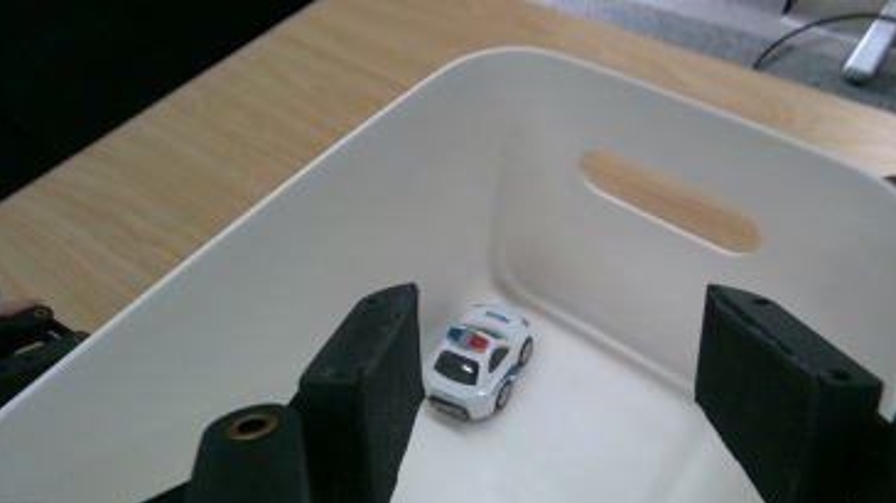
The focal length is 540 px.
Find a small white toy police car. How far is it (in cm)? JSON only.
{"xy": [479, 359], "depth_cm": 25.9}
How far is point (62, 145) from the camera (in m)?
0.950
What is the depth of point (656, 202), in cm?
36.0
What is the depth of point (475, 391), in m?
0.259
